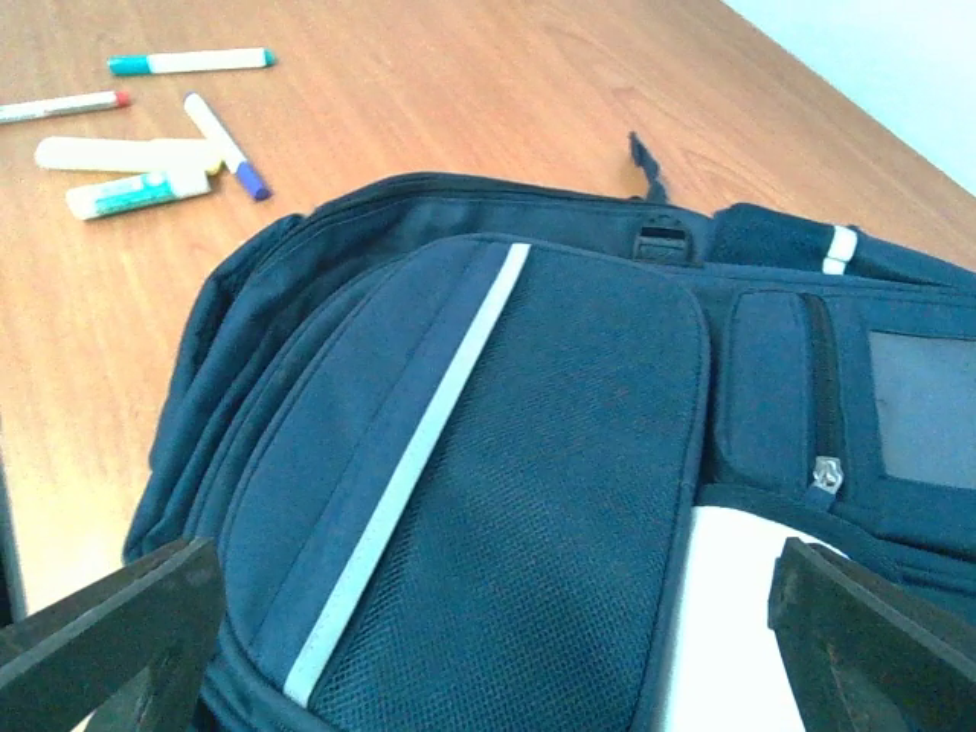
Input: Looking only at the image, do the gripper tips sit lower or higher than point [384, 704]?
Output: In the image, the gripper tips appear higher than point [384, 704].
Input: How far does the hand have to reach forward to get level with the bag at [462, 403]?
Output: 14.3 cm ahead.
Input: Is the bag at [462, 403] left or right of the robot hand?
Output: left
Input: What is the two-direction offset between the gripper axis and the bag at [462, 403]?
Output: Move the gripper 1.4 cm to the left and 4.9 cm down.
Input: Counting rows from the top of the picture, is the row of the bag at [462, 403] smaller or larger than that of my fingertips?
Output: The row number is smaller for the bag at [462, 403].
